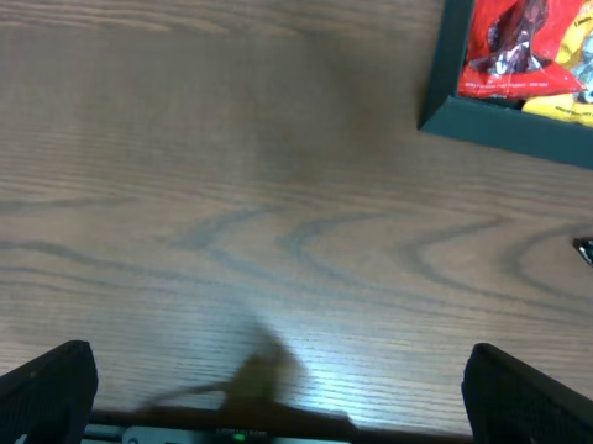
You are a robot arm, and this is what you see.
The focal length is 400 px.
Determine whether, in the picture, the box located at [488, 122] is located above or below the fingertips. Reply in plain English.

The box located at [488, 122] appears above the fingertips in the picture.

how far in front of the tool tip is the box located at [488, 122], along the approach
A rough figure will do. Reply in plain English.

About 27 centimeters along the axis.

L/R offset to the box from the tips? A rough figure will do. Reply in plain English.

Approximately 18 centimeters to the right.

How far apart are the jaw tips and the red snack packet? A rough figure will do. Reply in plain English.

The fingertips are 37 centimeters from the red snack packet.

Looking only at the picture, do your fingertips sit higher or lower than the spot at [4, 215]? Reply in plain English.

In the picture, the fingertips appear lower than the spot at [4, 215].

